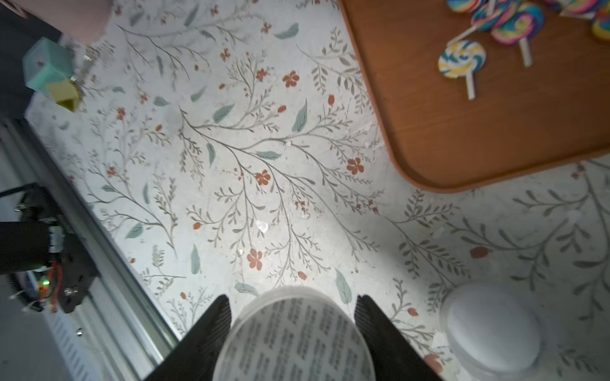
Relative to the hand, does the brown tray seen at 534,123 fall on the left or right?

Right

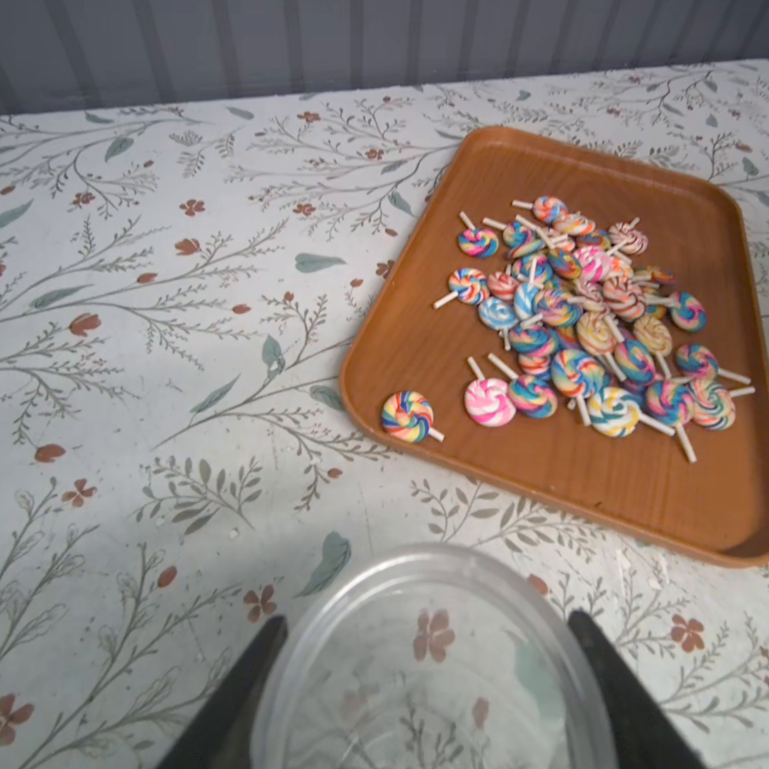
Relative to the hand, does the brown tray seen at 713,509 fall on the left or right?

Right

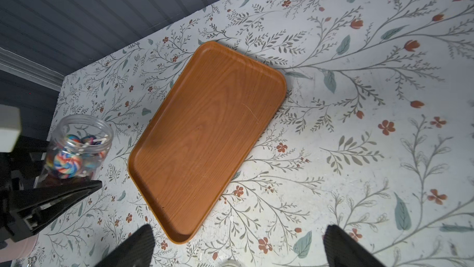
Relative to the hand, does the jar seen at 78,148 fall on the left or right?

Left

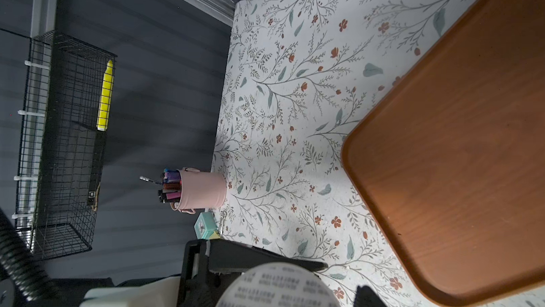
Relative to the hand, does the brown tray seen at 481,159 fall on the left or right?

Right

